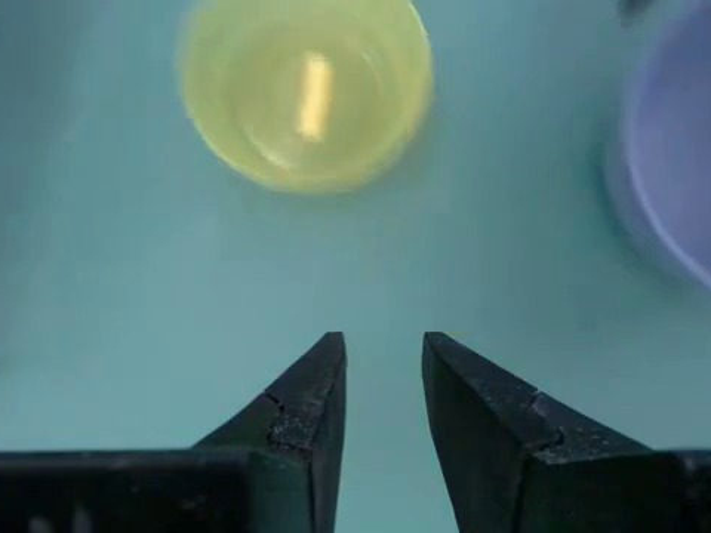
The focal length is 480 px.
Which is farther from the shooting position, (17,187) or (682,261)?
(17,187)

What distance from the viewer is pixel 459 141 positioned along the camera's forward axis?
0.28 m

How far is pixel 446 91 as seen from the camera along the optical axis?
278 mm

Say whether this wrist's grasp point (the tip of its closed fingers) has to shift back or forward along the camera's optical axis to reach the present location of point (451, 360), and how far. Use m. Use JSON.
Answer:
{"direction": "back", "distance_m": 0.020}

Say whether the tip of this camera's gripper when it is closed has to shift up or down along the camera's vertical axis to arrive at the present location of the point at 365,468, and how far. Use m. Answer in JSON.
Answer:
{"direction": "down", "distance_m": 0.090}

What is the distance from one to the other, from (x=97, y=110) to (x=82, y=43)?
44 millimetres

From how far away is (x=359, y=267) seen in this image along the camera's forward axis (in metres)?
0.27

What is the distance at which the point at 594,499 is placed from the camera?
47 mm

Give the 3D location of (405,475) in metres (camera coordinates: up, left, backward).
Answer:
(-0.114, -0.027, -0.260)

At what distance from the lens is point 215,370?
0.876 feet

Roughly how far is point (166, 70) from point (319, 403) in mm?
275

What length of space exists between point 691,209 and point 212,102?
267mm

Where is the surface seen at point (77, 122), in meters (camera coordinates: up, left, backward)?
(0.087, 0.167, -0.282)

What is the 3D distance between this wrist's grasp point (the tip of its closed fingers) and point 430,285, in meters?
0.16

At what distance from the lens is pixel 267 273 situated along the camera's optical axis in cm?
27.1

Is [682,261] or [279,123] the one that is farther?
[279,123]

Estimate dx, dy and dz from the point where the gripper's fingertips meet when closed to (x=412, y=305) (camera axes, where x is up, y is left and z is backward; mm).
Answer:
(-2, -25, -158)

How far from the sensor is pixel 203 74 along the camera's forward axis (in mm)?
245

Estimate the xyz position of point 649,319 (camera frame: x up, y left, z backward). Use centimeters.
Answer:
(-2.9, -16.0, -26.4)

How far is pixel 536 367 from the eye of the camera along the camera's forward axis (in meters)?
0.26

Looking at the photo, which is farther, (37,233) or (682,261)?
(37,233)

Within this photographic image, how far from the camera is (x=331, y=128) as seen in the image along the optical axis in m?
0.27

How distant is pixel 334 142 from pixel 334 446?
0.21m

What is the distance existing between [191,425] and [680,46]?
322 mm

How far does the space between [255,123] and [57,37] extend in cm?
14.1
